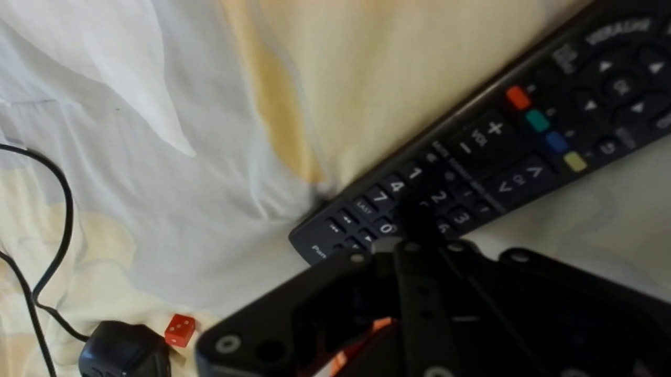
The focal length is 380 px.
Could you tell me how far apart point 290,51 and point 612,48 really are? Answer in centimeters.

They're about 11.3 centimeters apart.

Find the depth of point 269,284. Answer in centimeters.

It's 23.0 centimeters away.

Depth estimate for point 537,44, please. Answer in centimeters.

It's 12.1 centimeters away.

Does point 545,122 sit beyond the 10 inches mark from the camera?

no

